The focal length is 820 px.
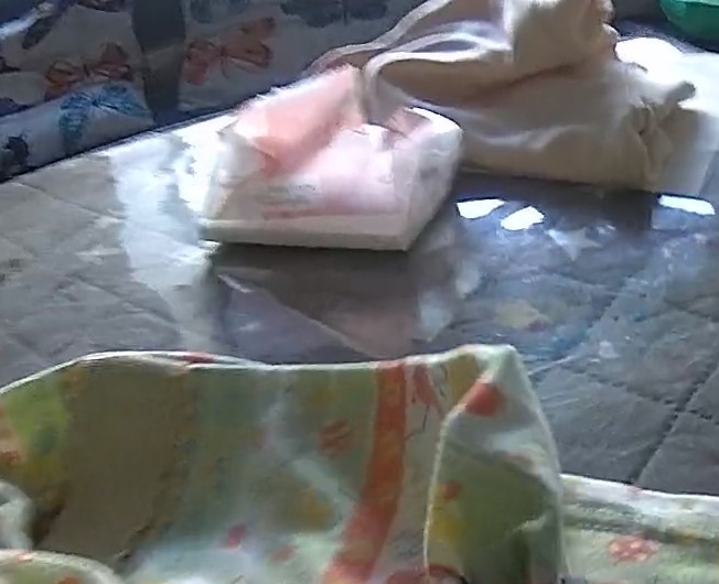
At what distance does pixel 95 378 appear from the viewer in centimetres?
26.6

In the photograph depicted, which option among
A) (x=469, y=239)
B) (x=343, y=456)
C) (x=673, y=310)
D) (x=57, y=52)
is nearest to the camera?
(x=343, y=456)

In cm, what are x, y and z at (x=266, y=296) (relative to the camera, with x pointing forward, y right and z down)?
(38.3, -4.4, 0.2)

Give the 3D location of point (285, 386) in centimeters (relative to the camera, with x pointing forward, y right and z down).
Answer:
(23.3, -2.2, 2.7)

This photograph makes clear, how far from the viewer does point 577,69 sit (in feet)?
1.509

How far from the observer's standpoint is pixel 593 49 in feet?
1.542

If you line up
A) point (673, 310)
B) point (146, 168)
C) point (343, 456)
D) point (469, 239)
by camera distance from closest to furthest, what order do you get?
point (343, 456) → point (673, 310) → point (469, 239) → point (146, 168)

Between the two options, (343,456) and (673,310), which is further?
(673,310)

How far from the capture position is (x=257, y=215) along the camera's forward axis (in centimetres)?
40.8

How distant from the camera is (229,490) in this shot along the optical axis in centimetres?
22.9

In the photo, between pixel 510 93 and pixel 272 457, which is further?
pixel 510 93

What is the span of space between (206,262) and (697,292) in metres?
0.246

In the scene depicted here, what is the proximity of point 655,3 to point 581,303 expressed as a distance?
5.189 ft

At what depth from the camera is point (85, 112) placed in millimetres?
1708

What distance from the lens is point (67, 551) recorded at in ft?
0.818

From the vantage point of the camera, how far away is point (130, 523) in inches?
9.66

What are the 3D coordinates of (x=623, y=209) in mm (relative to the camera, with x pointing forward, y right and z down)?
(383, 127, -42)

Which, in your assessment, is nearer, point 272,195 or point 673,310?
point 673,310

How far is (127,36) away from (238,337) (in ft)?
5.399

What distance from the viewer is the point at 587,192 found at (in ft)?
1.324

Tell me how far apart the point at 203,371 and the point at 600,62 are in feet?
1.084

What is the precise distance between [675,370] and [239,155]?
245 millimetres

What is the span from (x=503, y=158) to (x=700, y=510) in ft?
0.833
